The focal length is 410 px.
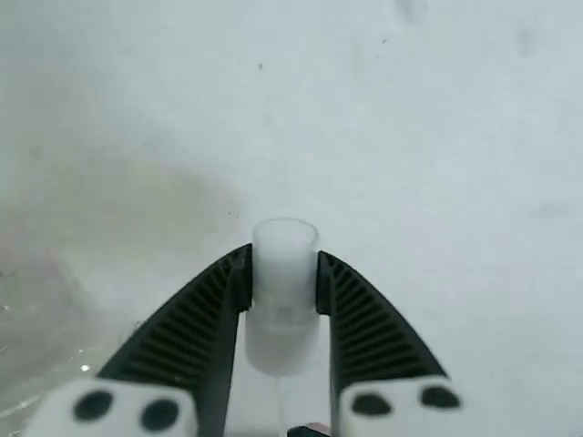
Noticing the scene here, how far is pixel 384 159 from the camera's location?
19.0 cm

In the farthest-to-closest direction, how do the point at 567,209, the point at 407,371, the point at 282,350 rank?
the point at 567,209 > the point at 282,350 > the point at 407,371

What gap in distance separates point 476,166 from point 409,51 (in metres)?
0.061

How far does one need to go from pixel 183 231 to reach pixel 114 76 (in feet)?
0.246

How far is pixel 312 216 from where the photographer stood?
0.645ft

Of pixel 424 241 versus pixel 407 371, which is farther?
pixel 424 241

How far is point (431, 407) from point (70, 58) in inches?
7.48

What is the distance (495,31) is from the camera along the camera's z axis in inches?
6.76

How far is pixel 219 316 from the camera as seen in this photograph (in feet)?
0.344

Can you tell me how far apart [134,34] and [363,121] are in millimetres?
104

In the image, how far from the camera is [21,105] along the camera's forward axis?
0.607 feet

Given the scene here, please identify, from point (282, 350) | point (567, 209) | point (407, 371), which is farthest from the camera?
point (567, 209)

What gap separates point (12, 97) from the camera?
0.604 feet

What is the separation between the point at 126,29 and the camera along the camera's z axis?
171 mm

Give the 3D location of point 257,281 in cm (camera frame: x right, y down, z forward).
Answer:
(-1.4, 2.0, 13.3)

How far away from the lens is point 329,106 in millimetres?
182

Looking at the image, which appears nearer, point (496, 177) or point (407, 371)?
point (407, 371)

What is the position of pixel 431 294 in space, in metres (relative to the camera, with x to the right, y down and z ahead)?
(0.066, 0.039, 0.211)

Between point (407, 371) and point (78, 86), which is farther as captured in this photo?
point (78, 86)

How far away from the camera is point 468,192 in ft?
0.638

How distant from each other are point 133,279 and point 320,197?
0.104 meters

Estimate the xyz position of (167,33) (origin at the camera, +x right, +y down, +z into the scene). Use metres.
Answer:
(-0.056, -0.077, 0.171)

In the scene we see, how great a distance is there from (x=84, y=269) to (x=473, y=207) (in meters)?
0.195
